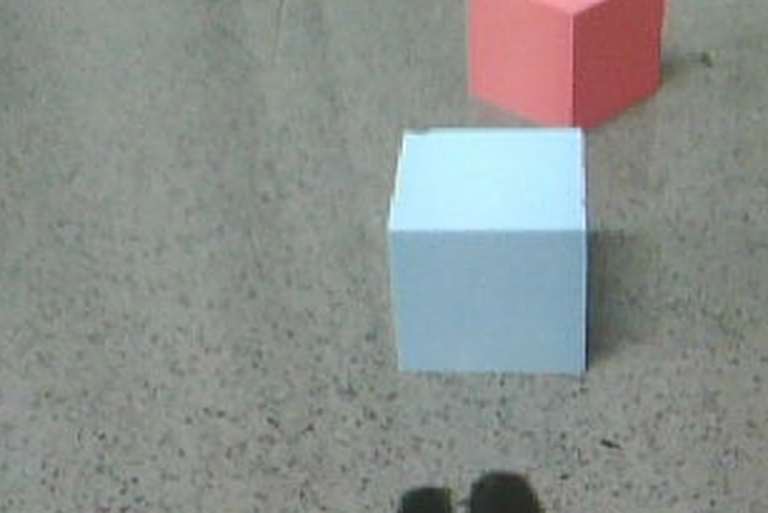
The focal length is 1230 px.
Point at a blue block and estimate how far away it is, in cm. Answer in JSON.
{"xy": [491, 203], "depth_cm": 38.5}
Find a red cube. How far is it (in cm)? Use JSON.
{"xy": [569, 11], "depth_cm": 49.4}
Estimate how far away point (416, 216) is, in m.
0.38
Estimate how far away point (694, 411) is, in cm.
38.9
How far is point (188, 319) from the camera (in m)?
0.43
